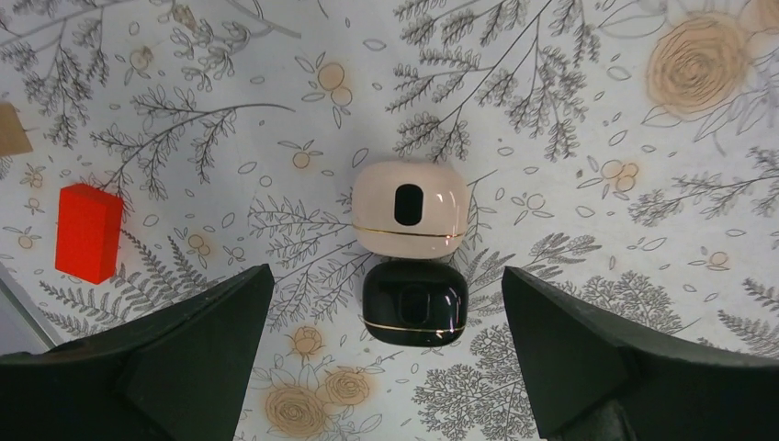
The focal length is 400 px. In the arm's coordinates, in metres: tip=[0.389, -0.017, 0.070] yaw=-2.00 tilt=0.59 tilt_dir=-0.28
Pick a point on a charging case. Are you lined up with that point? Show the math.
Charging case: at (410, 195)
Going straight down, the gripper lands at: (393, 244)
Gap right in the picture ≈ 0.007 m
Gap up in the picture ≈ 0.024 m
Picture right, in the arm's axes = (cos(yaw), sin(yaw)) = (cos(-2.00), sin(-2.00)) = (-0.416, -0.909)
Picture up, in the arm's axes = (-sin(yaw), cos(yaw)) = (0.909, -0.416)
Move = gap right · picture right + gap up · picture up = 0.007 · (-0.416, -0.909) + 0.024 · (0.909, -0.416) = (0.019, -0.016) m
Goal = tip + move = (0.389, -0.017) + (0.019, -0.016) = (0.408, -0.033) m
Distance to move = √(0.019² + (-0.016)²) = 0.025 m
Lined up (within 0.02 m)? 0.025 ≥ 0.02, so no
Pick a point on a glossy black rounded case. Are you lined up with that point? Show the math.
Glossy black rounded case: at (414, 291)
Going straight down, the gripper lands at: (393, 244)
Gap right in the picture ≈ 0.010 m
Gap up in the picture ≈ -0.024 m
Picture right, in the arm's axes = (cos(yaw), sin(yaw)) = (cos(-2.00), sin(-2.00)) = (-0.416, -0.909)
Picture up, in the arm's axes = (-sin(yaw), cos(yaw)) = (0.909, -0.416)
Move = gap right · picture right + gap up · picture up = 0.010 · (-0.416, -0.909) + (-0.024) · (0.909, -0.416) = (-0.026, 0.001) m
Goal = tip + move = (0.389, -0.017) + (-0.026, 0.001) = (0.363, -0.016) m
Distance to move = √((-0.026)² + 0.001²) = 0.026 m
Lined up (within 0.02 m)? 0.026 ≥ 0.02, so no
